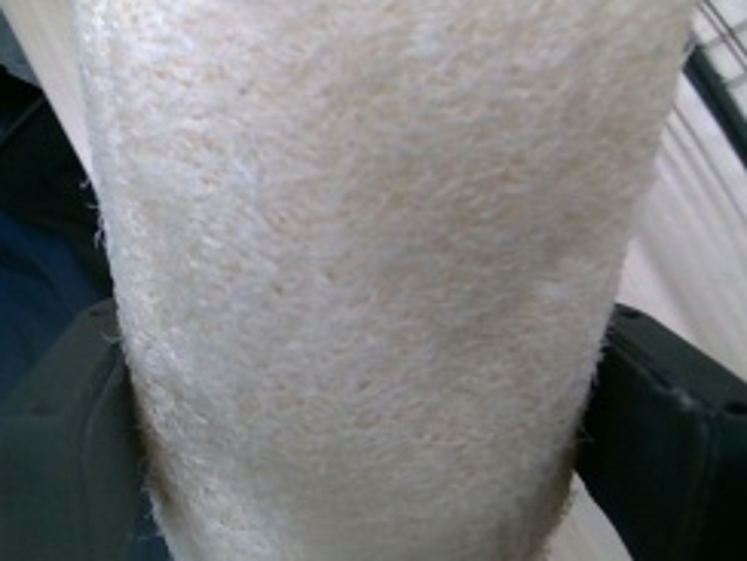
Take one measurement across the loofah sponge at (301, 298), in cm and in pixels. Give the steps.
True span ≈ 5.1 cm
Opposite edges: (116, 292), (608, 310)
Apparent span = √((608 − 116)² + (310 − 292)²) = 492 px
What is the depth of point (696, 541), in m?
0.070
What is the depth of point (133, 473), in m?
0.084
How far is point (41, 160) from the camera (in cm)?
49.0
